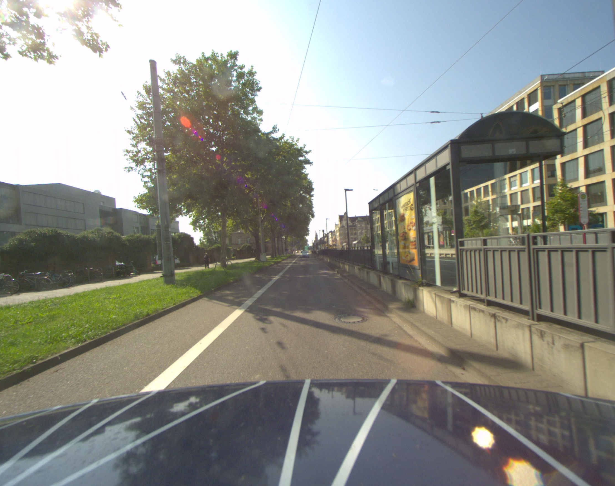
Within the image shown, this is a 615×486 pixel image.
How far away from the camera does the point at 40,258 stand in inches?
592

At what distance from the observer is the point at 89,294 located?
423 inches

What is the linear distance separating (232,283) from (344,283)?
556cm

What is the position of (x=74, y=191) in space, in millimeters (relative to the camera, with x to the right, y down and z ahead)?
(-55961, -12290, 61594)

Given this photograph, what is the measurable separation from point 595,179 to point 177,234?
172ft

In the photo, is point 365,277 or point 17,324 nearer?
point 17,324

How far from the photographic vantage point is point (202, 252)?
38907mm

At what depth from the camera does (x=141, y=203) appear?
15.7 meters

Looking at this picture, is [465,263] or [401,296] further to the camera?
[401,296]

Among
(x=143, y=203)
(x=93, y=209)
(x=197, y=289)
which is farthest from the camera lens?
(x=93, y=209)

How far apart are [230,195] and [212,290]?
403 inches

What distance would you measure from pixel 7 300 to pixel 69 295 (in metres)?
2.04

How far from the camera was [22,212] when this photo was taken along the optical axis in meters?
45.6

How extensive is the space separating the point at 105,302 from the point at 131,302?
100 cm

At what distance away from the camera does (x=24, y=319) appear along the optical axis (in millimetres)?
6573

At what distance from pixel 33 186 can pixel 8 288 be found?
6868 centimetres

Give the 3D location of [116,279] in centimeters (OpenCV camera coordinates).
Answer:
(-1408, 270, 1872)

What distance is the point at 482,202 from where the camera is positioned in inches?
1629

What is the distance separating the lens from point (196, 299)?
8618 millimetres

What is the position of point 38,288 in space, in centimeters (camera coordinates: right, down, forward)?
(-1364, 233, 1286)

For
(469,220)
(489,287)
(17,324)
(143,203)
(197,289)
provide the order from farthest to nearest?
(469,220)
(143,203)
(197,289)
(17,324)
(489,287)

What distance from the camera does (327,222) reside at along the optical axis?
102ft
